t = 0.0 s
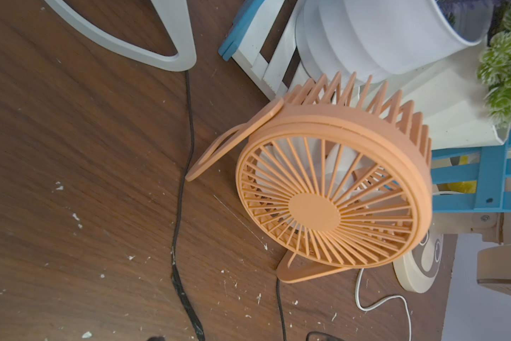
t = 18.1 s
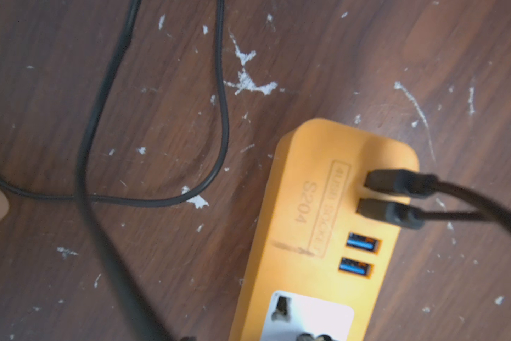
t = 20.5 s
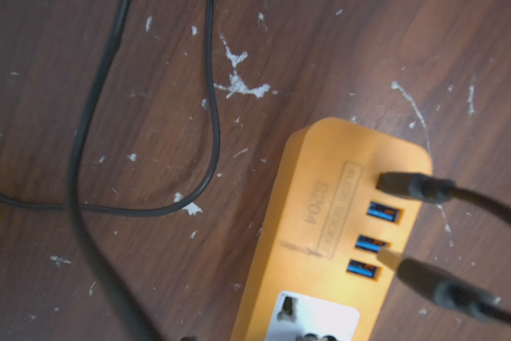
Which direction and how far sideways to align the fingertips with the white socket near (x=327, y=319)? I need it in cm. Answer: 3.3 cm right to line up with the white socket near (x=327, y=319).
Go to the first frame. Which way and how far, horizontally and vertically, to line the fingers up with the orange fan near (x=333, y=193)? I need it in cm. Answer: Approximately 6.0 cm right and 2.0 cm up.
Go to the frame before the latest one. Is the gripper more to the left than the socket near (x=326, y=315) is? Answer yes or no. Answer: Yes.
